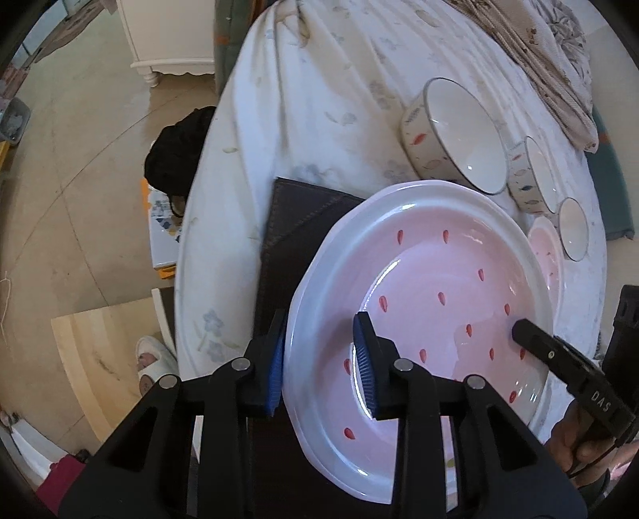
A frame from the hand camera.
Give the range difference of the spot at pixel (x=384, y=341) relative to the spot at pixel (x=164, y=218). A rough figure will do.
roughly -30 cm
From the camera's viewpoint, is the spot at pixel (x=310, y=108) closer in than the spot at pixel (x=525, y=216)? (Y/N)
Y
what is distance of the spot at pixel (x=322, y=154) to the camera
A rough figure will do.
roughly 16 cm
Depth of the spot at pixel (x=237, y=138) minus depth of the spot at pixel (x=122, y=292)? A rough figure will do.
roughly -34 cm
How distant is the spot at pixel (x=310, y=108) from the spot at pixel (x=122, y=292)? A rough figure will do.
roughly 65 cm
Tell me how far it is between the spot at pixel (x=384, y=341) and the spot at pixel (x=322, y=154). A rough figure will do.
roughly 13 cm
